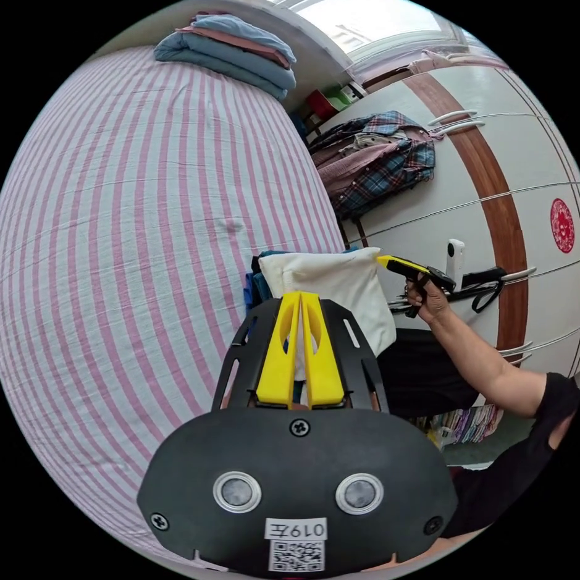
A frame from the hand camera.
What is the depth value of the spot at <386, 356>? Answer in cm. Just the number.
78.6

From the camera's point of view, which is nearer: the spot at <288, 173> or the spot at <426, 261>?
spot at <288, 173>

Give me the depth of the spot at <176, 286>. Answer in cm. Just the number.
17.5

